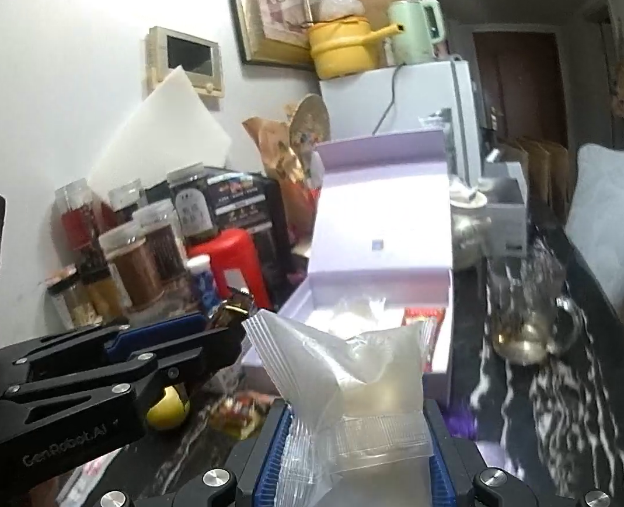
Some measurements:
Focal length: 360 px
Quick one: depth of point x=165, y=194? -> ~589 mm
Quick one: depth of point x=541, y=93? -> ~2999 mm
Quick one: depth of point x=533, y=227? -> ~742 mm
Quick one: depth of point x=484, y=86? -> ~3295 mm
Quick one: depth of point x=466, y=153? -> ~1066 mm
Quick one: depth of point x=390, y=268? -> ~516 mm
